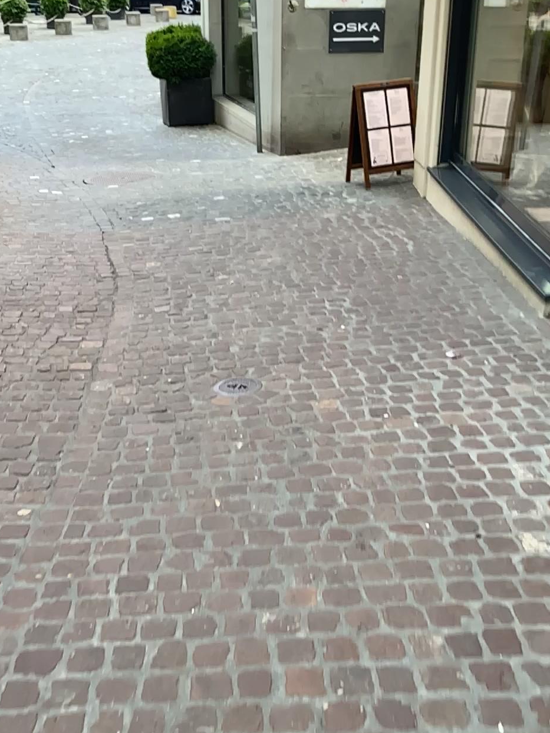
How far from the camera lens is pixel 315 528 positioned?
286 centimetres

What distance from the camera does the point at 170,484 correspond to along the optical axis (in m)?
3.15

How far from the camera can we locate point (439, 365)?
4.12 metres

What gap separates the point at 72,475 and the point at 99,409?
576 mm

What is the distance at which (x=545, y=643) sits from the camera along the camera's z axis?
2300 mm

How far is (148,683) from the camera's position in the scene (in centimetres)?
220

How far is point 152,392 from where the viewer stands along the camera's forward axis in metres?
3.93

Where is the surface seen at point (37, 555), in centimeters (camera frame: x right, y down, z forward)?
(-69, 55, 273)

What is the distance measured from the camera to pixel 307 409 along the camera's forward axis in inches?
146

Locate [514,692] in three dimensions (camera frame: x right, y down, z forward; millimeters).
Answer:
(542, 737, 2142)

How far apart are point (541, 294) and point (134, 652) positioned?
10.7 ft

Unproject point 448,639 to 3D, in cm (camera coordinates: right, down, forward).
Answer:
(43, 67, 233)

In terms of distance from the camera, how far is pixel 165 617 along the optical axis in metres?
2.45

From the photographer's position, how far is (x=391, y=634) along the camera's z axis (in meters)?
2.35
